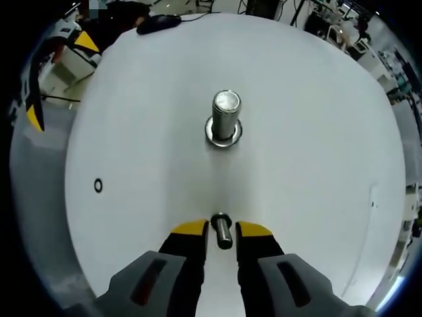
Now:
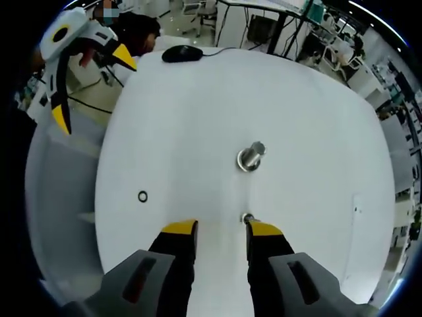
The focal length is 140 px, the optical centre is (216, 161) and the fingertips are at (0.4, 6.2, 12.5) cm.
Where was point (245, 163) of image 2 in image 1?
[219, 136]
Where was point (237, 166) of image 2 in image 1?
[207, 139]
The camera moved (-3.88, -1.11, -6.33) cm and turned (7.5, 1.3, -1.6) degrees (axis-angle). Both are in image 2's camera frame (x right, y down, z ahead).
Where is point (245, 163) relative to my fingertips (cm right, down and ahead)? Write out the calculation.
Match in image 1: (219, 136)
Lens distortion: small
Without the rotation = (219, 136) rotated by (-7.5, -1.3, 1.6) degrees = (216, 155)
Shift in x = 216 - 245 = -29 px
Pixels from centre = 216 - 216 = 0 px
Depth = (focal length × move right - pixels from centre × move ahead) / shift = (140 × (-3.88) - 0 × (-6.33)) / (-29) = (-543.2 - 0) / (-29) = -543.2 / (-29) = 18.7 cm
Right of the camera = (x - centre x) × depth / focal length = (245 - 216) × 18.7 / 140 = 3.9 cm
Down from the camera = (y - centre y) × depth / focal length = (163 - 161) × 18.7 / 140 = 0.3 cm
From the fingertips = (right, down, depth) - fingertips = (3.9, 0.3, 18.7) - (0.4, 6.2, 12.5) = (3.5, -5.9, 6.2) cm
Is that point where the fingertips would close? no
